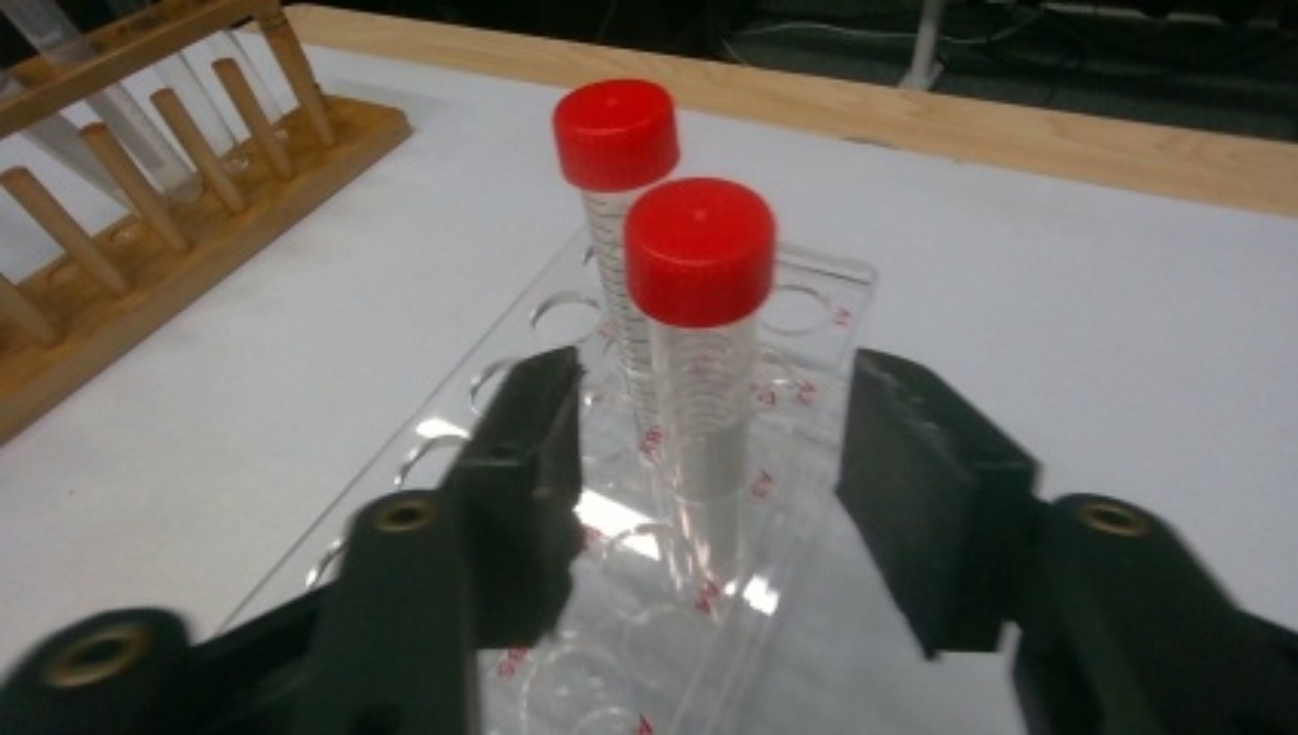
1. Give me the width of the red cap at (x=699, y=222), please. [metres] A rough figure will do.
0.02
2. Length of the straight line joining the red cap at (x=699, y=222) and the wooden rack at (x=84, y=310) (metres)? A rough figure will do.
0.30
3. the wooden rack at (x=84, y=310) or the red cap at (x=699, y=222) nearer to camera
red cap
